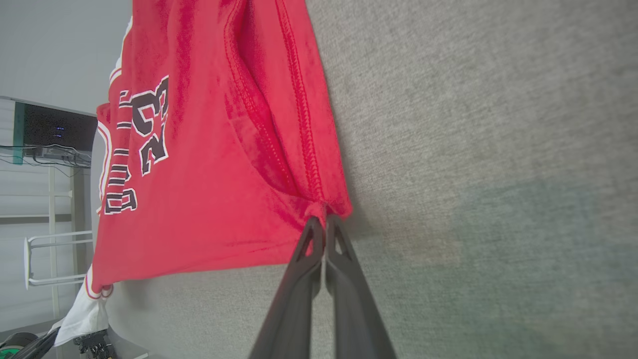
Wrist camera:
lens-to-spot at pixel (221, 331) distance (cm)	19.1
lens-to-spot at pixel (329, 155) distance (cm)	11.6
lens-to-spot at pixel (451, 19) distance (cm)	8.8
